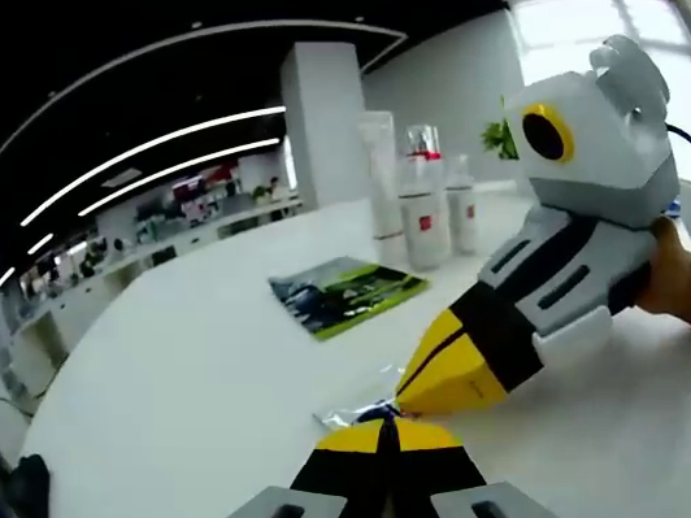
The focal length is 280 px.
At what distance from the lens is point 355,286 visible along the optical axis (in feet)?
0.906

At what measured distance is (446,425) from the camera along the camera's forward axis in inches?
4.07

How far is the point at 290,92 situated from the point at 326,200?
1.408 metres

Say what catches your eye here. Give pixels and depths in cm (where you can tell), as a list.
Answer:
- white bench [174, 382]: 17.3 cm
- leafy green plant [500, 134]: 81.3 cm
- bright window [603, 31]

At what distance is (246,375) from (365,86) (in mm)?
4356

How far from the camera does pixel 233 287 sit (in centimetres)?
36.8

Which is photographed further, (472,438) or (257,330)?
(257,330)

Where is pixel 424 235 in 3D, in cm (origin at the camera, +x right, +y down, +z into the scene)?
(8.2, -2.6, 28.1)

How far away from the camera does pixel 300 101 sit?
2.552 meters

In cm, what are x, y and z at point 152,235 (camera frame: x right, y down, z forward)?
(-359.6, -55.4, 418.7)

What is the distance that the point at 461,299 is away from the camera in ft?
0.408

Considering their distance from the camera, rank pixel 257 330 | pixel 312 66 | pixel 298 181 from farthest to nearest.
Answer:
pixel 298 181 → pixel 312 66 → pixel 257 330

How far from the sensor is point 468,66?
207.1cm

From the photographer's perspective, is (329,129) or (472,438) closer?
(472,438)

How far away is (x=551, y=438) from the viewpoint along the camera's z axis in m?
0.075

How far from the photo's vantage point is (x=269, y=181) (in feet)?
16.029

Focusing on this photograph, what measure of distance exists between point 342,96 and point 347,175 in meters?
0.923

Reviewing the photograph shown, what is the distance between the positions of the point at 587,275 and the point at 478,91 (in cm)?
286.7
